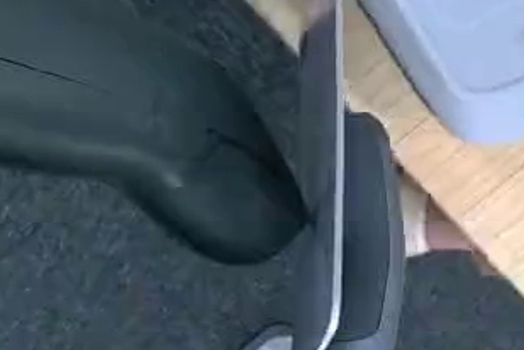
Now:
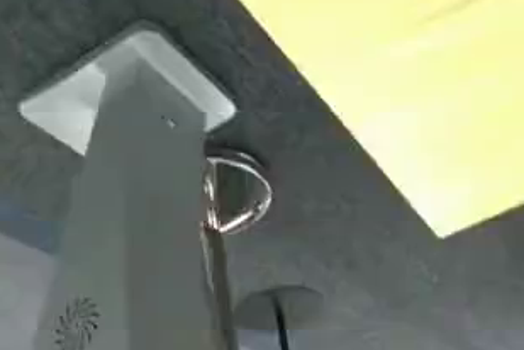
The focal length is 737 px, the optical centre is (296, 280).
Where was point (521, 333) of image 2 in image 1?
out of view
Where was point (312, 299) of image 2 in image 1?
out of view
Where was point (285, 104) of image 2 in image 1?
out of view
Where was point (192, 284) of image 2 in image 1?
out of view
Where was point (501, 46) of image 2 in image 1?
out of view
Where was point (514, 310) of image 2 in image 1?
out of view
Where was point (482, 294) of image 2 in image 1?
out of view
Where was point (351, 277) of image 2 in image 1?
out of view
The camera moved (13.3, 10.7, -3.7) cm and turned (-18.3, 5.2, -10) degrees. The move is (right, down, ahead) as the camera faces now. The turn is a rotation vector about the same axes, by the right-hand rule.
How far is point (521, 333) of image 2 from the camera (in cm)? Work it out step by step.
Same point in image 1: out of view, so can't triangulate
Depth ≈ 270.2 cm
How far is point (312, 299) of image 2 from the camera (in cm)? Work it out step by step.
Same point in image 1: out of view, so can't triangulate
Depth ≈ 221.6 cm
